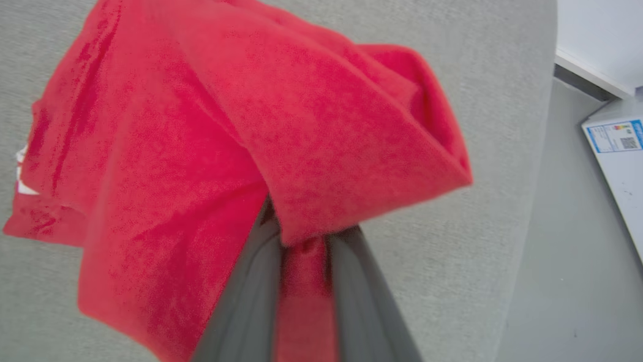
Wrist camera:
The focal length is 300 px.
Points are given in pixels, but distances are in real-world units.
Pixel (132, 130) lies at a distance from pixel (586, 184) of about 98.1 cm.
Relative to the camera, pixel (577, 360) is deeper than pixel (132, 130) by 61.3 cm.
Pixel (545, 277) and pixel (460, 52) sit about 70.3 cm from each other.
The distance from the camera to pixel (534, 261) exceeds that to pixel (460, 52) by 46.6 cm.
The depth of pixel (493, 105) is 26.4 cm.
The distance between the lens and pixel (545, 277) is 72.7 cm.
